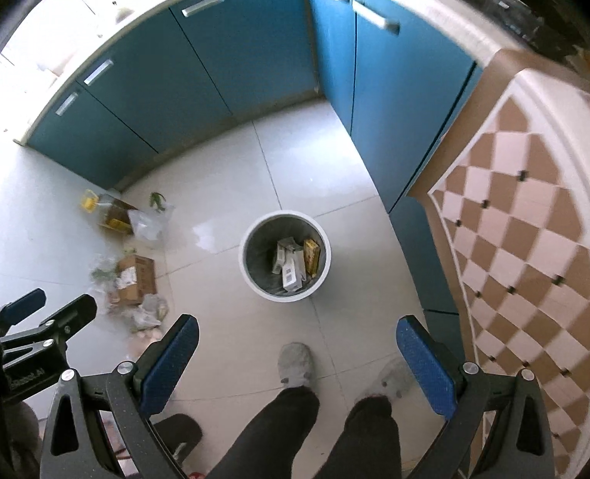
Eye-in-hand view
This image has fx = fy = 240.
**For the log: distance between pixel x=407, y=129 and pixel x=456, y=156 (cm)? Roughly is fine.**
~19cm

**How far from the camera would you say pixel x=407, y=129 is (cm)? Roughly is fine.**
The depth is 41cm.

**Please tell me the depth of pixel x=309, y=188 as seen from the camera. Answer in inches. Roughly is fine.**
Around 37in.

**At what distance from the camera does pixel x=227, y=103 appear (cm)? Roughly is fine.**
88cm, roughly.

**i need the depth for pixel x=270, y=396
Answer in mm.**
Maybe 782mm.

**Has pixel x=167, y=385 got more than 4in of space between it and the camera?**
no

